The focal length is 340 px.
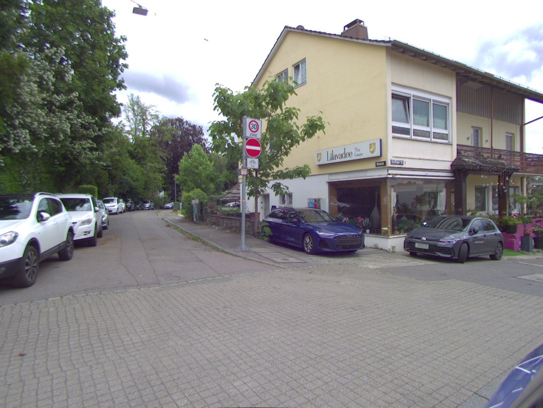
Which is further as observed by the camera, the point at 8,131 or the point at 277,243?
the point at 277,243

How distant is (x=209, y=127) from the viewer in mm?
13816

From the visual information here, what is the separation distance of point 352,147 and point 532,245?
10.2 metres

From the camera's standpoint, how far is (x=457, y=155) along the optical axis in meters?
14.6

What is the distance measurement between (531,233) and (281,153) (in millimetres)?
12286

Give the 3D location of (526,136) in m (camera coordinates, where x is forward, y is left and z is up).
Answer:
(18.48, -13.48, 3.46)

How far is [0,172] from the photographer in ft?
30.9

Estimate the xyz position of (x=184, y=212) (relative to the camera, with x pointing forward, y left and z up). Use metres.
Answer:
(23.68, 6.17, -0.57)

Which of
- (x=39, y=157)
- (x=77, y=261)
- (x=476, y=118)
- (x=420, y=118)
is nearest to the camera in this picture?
(x=77, y=261)

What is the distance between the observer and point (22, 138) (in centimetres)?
980

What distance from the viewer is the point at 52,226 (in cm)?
673

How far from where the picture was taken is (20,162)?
10521 mm

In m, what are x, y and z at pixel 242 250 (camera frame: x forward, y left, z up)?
(9.93, 0.85, -1.32)

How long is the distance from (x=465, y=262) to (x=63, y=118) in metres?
13.8

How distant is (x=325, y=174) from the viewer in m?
15.0

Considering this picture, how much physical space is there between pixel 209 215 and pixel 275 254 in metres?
9.92

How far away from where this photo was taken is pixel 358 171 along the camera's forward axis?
1355 cm

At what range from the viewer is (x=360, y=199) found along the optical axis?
58.6 feet

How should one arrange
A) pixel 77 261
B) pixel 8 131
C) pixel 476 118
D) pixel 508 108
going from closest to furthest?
pixel 77 261
pixel 8 131
pixel 476 118
pixel 508 108

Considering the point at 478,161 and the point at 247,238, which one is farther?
the point at 478,161

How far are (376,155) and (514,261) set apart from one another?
5430 millimetres

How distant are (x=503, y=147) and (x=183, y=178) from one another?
1355 inches

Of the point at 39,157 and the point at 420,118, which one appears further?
the point at 420,118
